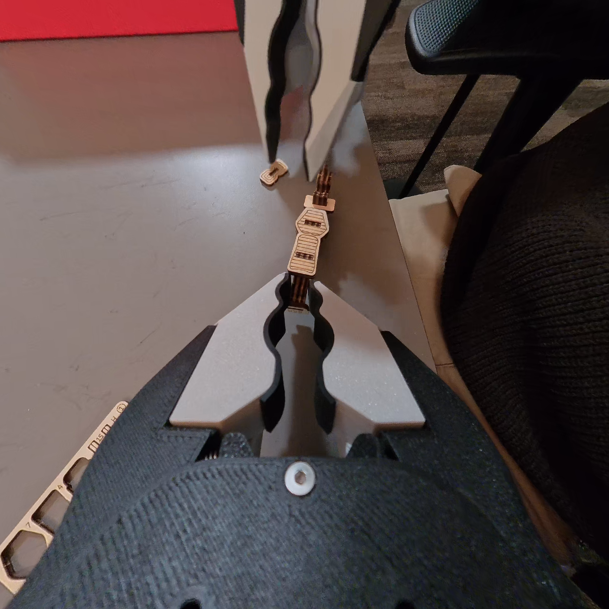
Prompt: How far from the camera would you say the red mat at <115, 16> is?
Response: Measured from the camera, the red mat at <115, 16> is 220 millimetres away.

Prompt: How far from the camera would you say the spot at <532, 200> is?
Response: Measured from the camera, the spot at <532, 200> is 190 millimetres away.

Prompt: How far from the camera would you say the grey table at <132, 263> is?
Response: Measured from the camera, the grey table at <132, 263> is 175 millimetres away.

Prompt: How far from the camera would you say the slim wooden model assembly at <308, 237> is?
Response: Measured from the camera, the slim wooden model assembly at <308, 237> is 140 millimetres away.

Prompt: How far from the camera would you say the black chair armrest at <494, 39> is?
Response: Measured from the camera, the black chair armrest at <494, 39> is 211 millimetres away.

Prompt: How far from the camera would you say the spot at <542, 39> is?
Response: Measured from the camera, the spot at <542, 39> is 209 millimetres away.

